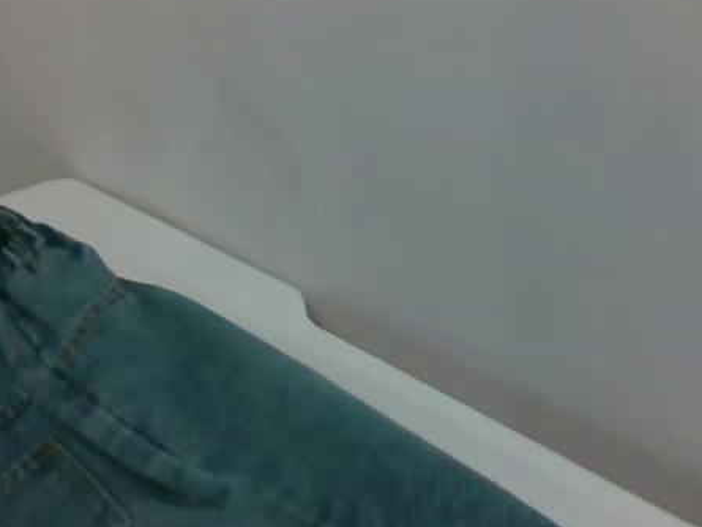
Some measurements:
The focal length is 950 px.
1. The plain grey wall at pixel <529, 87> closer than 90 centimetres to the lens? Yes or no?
yes
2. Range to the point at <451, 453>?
approximately 54 centimetres
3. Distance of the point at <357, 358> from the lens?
approximately 63 centimetres
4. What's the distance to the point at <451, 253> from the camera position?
approximately 56 centimetres
